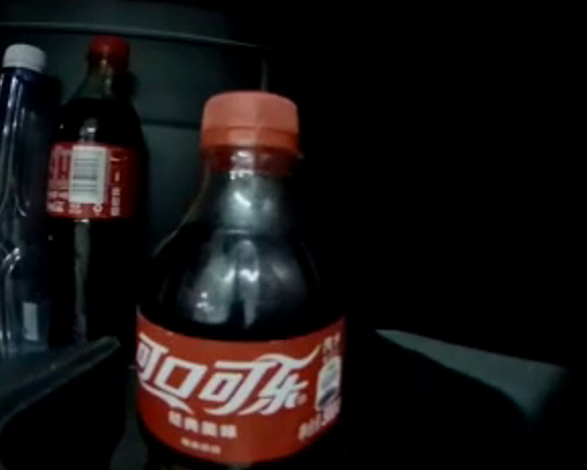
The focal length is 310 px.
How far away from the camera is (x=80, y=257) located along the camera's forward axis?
0.16 meters

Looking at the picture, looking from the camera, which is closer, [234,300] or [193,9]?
[234,300]

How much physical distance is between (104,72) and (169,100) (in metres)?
0.07

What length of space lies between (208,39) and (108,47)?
3.90 inches

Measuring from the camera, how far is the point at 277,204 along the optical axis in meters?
0.08

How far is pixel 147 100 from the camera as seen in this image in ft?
0.71

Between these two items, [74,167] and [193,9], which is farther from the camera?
[193,9]

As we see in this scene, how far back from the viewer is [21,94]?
5.40 inches

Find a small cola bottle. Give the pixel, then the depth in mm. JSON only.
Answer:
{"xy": [242, 330], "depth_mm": 63}

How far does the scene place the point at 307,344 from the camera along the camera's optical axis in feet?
0.22

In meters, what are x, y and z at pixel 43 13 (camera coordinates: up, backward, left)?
(0.188, -0.166, 0.211)

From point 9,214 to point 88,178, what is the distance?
2.36 inches

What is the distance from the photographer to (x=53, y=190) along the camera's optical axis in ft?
0.49

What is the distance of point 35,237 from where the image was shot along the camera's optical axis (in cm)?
15.3

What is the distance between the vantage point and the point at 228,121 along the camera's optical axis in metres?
0.07

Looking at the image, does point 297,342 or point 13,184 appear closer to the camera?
point 297,342

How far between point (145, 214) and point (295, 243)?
7.54 inches

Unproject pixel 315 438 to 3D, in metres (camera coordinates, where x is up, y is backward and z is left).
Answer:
(-0.052, -0.074, -0.007)

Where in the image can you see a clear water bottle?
(9, 208)
